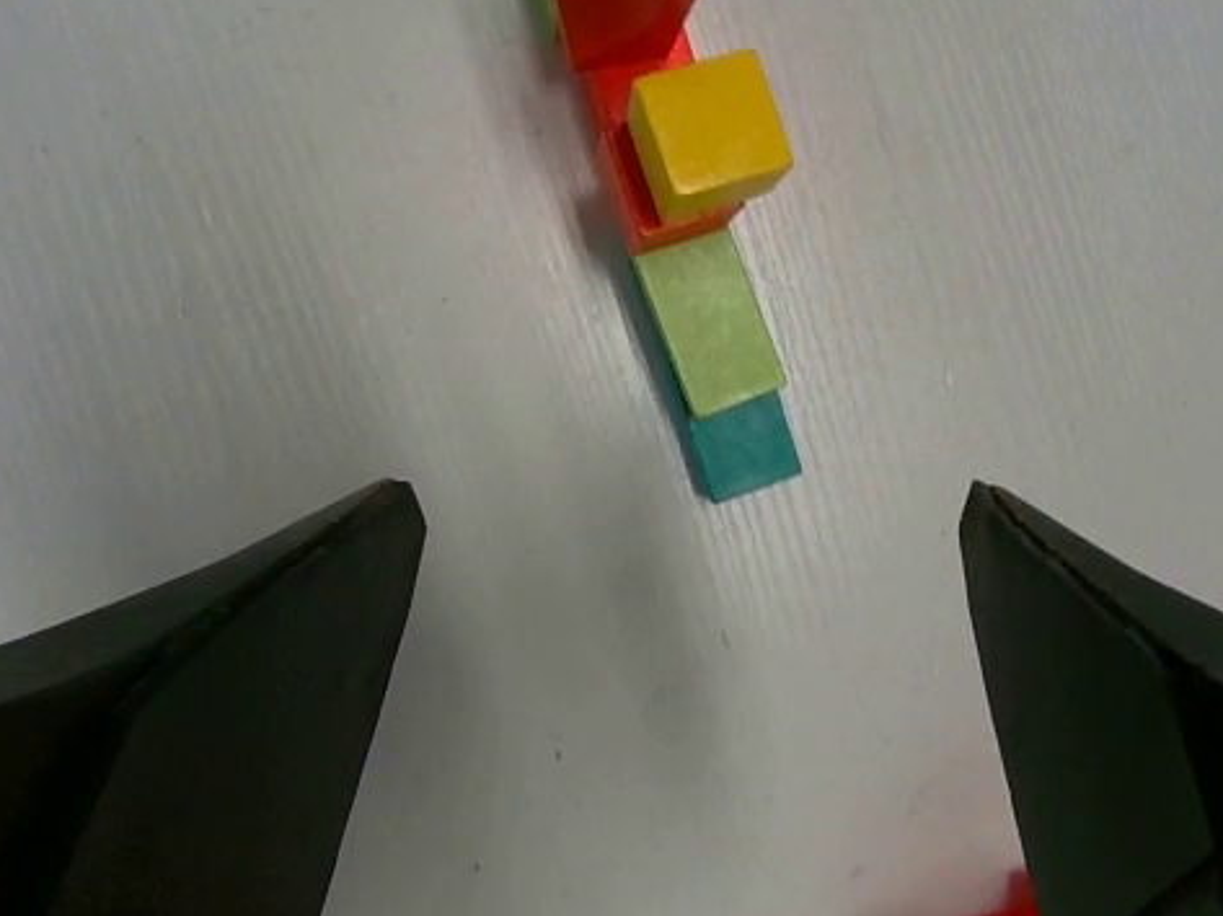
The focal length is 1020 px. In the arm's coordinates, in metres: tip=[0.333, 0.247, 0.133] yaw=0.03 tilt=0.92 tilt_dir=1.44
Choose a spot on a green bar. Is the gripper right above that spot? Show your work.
Green bar: at (694, 283)
Going straight down, the gripper lands at: (610, 466)
Offset right in the picture ≈ 0.017 m
Offset up in the picture ≈ 0.045 m
Picture right, in the arm's axes = (cos(yaw), sin(yaw)) = (cos(0.03), sin(0.03)) = (1.000, 0.030)
Picture up, in the arm's axes = (-sin(yaw), cos(yaw)) = (-0.030, 1.000)
Move = offset right · picture right + offset up · picture up = 0.017 · (1.000, 0.030) + 0.045 · (-0.030, 1.000) = (0.016, 0.046) m
New position = tip + move = (0.333, 0.247) + (0.016, 0.046) = (0.349, 0.293) m
Distance to move = √(0.016² + 0.046²) = 0.049 m
Lined up (within 0.02 m)? 0.049 ≥ 0.02, so no
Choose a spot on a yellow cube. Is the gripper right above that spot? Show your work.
Yellow cube: at (707, 122)
Going straight down, the gripper lands at: (610, 466)
Offset right in the picture ≈ 0.010 m
Offset up in the picture ≈ 0.070 m
Picture right, in the arm's axes = (cos(yaw), sin(yaw)) = (cos(0.03), sin(0.03)) = (1.000, 0.030)
Picture up, in the arm's axes = (-sin(yaw), cos(yaw)) = (-0.030, 1.000)
Move = offset right · picture right + offset up · picture up = 0.010 · (1.000, 0.030) + 0.070 · (-0.030, 1.000) = (0.008, 0.070) m
New position = tip + move = (0.333, 0.247) + (0.008, 0.070) = (0.341, 0.317) m
Distance to move = √(0.008² + 0.070²) = 0.070 m
Lined up (within 0.02 m)? 0.070 ≥ 0.02, so no
